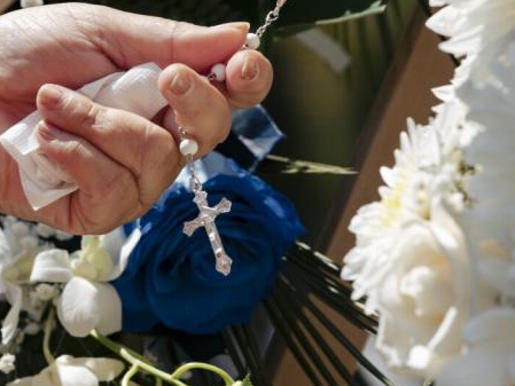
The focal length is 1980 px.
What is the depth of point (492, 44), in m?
0.496
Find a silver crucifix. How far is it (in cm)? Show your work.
Pixel: (211, 228)
Edges: (200, 190), (224, 275)
Size in the image = sqrt((224 - 200)^2 + (275 - 190)^2) = 88 px
True size: about 2.9 cm
Depth = focal length * true size / size in the image = 1980 * 2.9 / 88 = 65.2 cm
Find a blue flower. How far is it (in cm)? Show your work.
Pixel: (188, 261)
Edges: (124, 318), (285, 197)
Size in the image = sqrt((285 - 124)^2 + (318 - 197)^2) = 201 px
True size: about 7.4 cm
Depth = focal length * true size / size in the image = 1980 * 7.4 / 201 = 72.9 cm
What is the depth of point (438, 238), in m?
0.467
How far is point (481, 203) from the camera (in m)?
0.467
